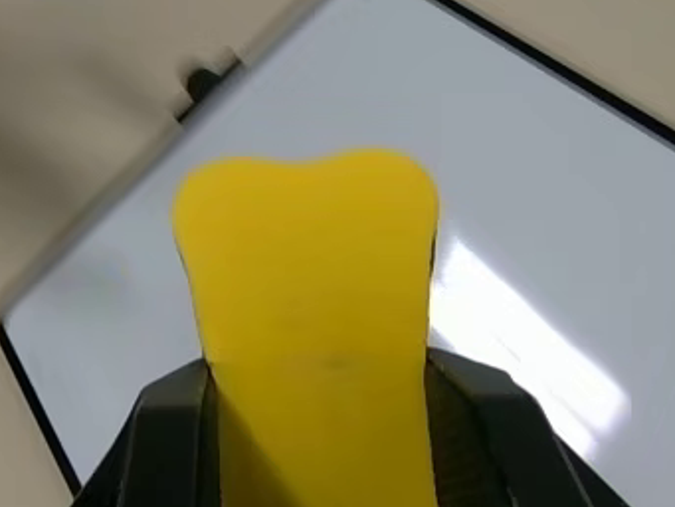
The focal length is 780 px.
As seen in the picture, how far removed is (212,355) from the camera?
94 millimetres

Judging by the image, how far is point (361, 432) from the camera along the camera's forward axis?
0.093 m

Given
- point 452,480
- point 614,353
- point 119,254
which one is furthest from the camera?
point 119,254

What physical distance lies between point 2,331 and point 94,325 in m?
0.040

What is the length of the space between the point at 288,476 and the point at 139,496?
28 mm

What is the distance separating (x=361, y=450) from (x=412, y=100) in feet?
0.559

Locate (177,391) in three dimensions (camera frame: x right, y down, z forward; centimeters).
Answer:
(-1.8, 1.5, 8.4)

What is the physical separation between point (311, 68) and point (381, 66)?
0.025 meters

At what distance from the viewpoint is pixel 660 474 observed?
0.184m

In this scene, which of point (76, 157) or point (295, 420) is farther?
point (76, 157)

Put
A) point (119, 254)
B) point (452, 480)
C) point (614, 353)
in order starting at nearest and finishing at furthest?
point (452, 480)
point (614, 353)
point (119, 254)

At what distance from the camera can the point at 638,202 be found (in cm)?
20.9

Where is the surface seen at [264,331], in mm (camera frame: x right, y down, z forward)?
(-9, 10, 96)

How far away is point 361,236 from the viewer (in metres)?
0.102

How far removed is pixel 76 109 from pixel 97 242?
0.132 m

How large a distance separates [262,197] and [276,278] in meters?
0.012

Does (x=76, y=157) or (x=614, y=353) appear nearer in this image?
(x=614, y=353)

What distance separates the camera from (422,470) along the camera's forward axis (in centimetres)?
9.4

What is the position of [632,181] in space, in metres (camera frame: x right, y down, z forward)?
(0.075, -0.018, 0.212)

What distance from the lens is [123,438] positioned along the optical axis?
7.7 cm

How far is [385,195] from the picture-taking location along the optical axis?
10.5 cm

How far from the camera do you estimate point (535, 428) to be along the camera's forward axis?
7.7 cm

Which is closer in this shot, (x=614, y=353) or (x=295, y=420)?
(x=295, y=420)
